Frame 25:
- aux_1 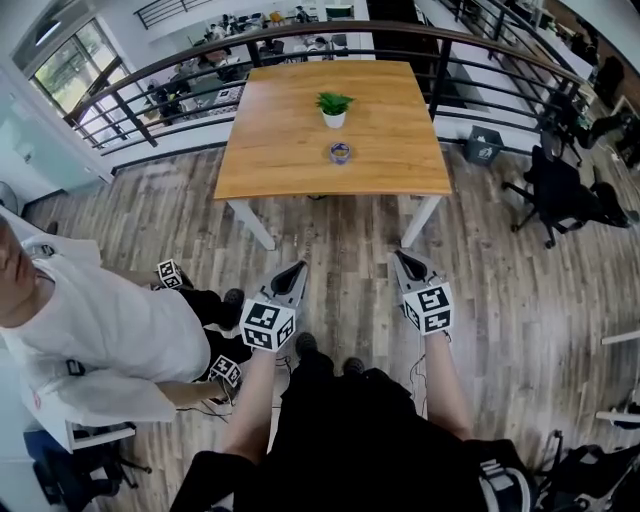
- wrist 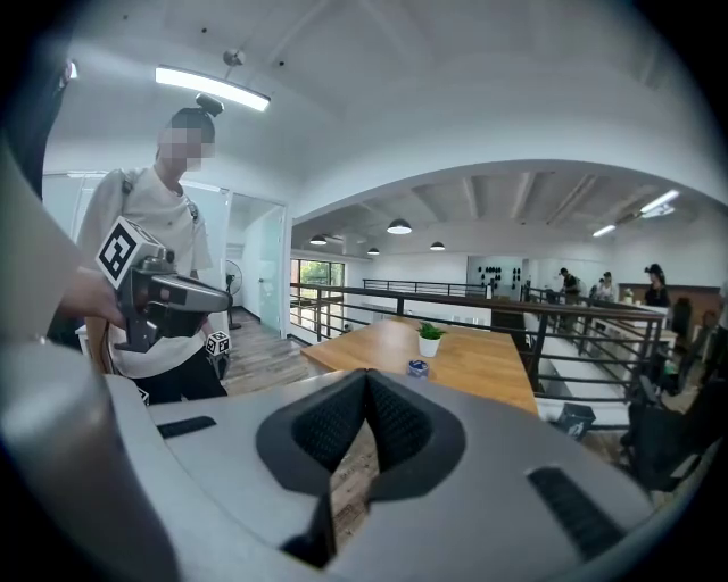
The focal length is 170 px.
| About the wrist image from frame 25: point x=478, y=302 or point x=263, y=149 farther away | point x=263, y=149 |
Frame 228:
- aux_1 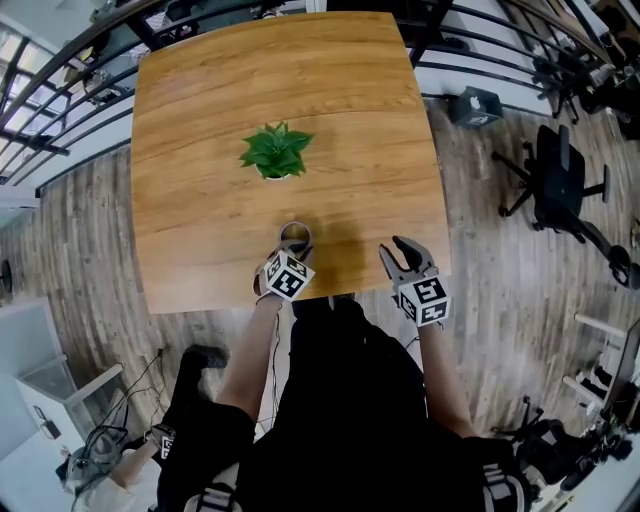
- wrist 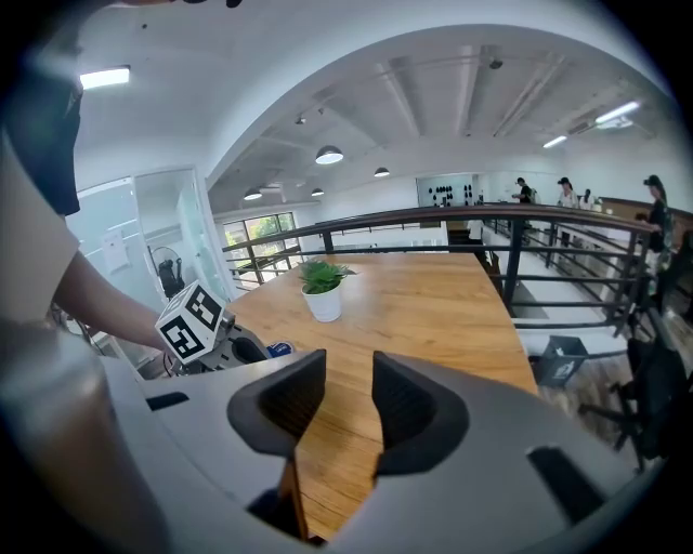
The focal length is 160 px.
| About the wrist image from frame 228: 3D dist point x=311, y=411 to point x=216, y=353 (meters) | 0.2 |
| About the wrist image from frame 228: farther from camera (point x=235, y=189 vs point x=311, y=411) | point x=235, y=189 |
